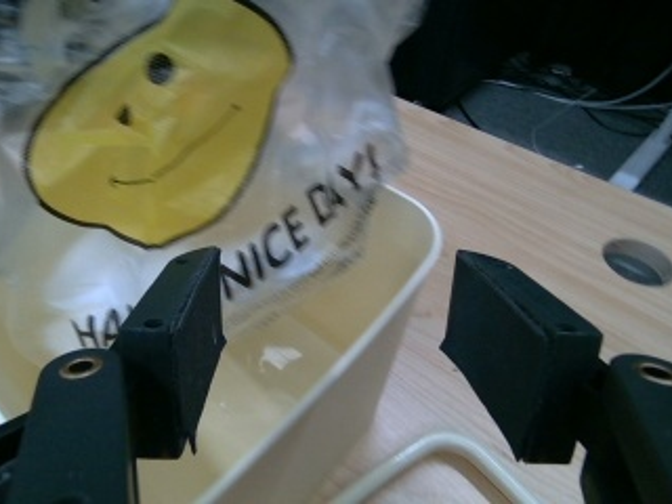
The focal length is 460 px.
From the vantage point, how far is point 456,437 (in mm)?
258

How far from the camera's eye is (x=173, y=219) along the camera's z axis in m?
0.16

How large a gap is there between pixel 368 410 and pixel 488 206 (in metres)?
0.24

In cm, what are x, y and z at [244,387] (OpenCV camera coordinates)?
(-5.7, 8.4, 27.8)

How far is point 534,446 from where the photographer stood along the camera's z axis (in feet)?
0.25

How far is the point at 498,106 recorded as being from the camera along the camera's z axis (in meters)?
1.77

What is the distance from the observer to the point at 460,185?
429 millimetres

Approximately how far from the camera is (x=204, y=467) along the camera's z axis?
0.805 feet

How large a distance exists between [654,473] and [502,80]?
6.831ft

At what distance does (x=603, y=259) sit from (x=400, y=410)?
218mm

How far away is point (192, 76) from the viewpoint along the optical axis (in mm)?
137

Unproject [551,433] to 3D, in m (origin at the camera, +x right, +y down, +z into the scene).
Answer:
(0.034, 0.029, 0.076)

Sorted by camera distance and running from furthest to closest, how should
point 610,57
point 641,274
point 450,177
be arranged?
1. point 610,57
2. point 450,177
3. point 641,274

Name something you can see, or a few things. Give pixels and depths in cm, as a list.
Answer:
- smiley bag [156,127]: 14.0 cm

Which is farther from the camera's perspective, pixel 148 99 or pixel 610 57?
pixel 610 57

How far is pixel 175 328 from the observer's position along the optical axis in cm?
6.8

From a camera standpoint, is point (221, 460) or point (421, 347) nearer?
point (221, 460)

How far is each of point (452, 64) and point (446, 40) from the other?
10.4 cm
